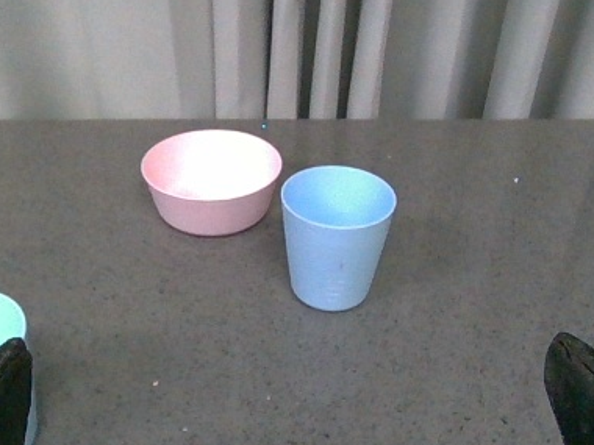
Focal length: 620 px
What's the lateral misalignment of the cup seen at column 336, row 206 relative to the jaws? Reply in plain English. Approximately 2.6 inches to the right.
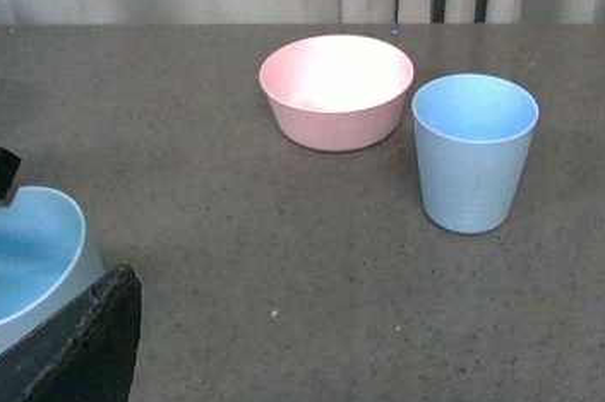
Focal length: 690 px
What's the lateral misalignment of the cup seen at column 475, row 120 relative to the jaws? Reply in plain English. Approximately 2.6 inches to the right.
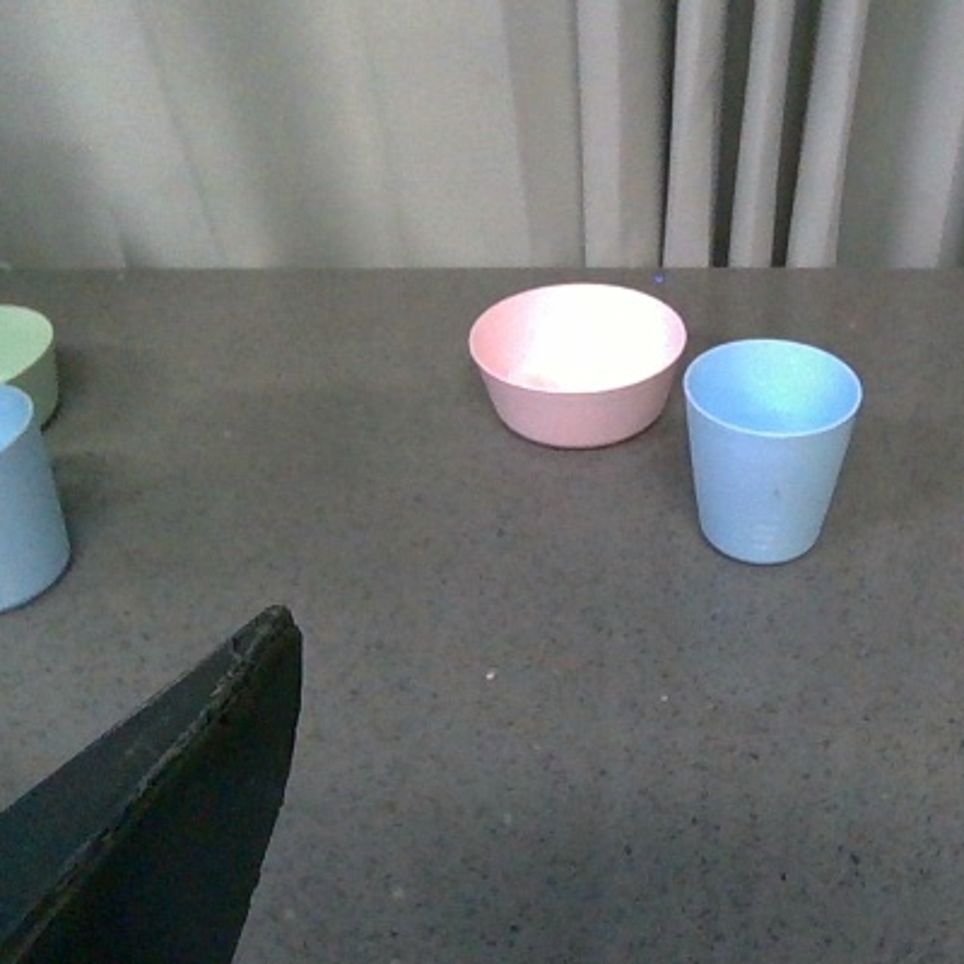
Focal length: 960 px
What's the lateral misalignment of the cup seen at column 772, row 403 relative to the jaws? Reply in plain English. Approximately 2.6 inches to the right.
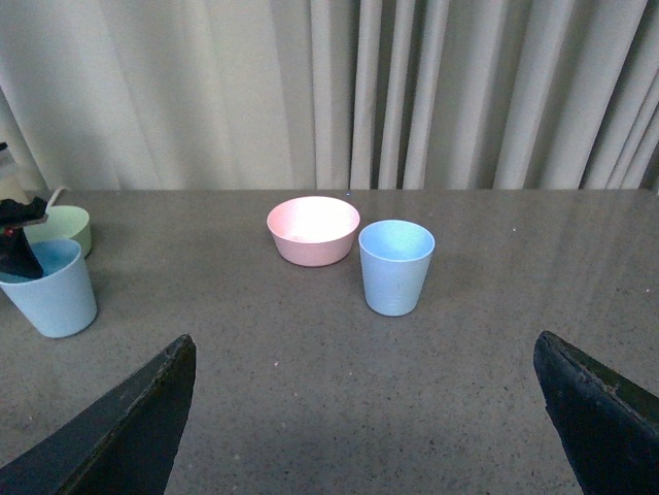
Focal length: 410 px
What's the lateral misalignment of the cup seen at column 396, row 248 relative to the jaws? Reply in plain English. Approximately 2.6 inches to the right.
